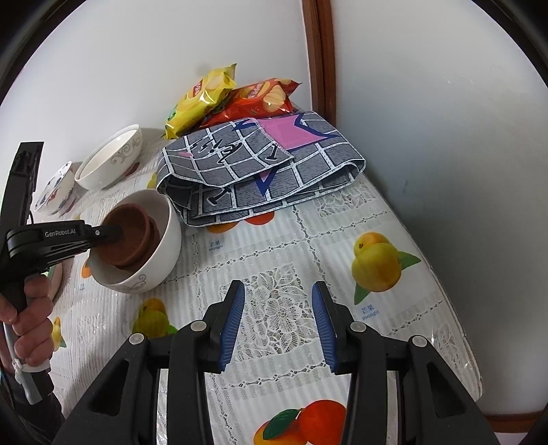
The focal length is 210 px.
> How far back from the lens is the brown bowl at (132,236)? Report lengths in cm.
about 19.1 centimeters
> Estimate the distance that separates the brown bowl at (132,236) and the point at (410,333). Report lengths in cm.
about 29.6 centimeters
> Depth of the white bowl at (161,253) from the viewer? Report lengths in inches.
about 6.6 inches
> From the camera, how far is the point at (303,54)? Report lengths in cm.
about 39.2 centimeters
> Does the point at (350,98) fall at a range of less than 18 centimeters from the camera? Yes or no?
no
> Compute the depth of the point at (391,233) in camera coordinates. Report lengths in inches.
about 8.2 inches
